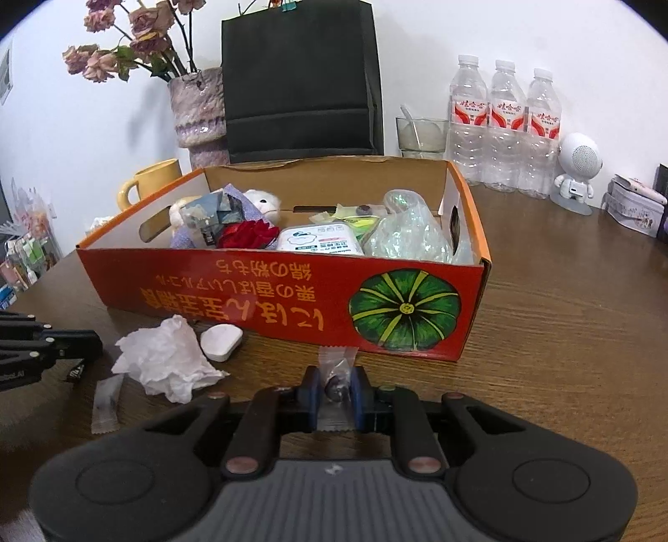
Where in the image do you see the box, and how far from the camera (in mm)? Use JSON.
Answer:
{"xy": [292, 287], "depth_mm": 170}

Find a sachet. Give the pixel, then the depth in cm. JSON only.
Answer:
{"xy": [106, 402], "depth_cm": 15.8}

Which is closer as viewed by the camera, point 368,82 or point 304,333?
point 304,333

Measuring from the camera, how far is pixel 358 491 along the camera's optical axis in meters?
0.048

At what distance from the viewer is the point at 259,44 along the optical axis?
14.13 inches

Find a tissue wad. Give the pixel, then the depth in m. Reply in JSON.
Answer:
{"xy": [166, 360], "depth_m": 0.159}

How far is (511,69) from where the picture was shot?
1.061 ft

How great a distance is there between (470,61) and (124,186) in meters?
0.620

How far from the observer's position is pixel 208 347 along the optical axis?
18.9 centimetres

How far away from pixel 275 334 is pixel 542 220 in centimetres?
38.1

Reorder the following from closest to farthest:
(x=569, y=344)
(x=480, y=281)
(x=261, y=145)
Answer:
1. (x=480, y=281)
2. (x=569, y=344)
3. (x=261, y=145)

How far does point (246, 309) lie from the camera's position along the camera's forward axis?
19.4 centimetres

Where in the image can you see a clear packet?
[336, 367]

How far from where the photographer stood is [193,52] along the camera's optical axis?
471 mm

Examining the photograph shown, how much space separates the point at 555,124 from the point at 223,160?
1.958 ft

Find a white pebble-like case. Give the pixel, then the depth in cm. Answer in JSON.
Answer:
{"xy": [221, 335], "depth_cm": 19.6}

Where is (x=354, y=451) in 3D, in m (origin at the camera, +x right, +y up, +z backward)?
(0.010, -0.074, -0.141)

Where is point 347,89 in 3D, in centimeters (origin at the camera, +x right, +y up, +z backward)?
(1.9, 30.1, -36.8)

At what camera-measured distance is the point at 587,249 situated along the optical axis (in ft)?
0.931

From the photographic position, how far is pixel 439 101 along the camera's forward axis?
430mm

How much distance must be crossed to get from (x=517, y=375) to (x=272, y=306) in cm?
15.8

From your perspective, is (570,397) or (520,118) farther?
(520,118)
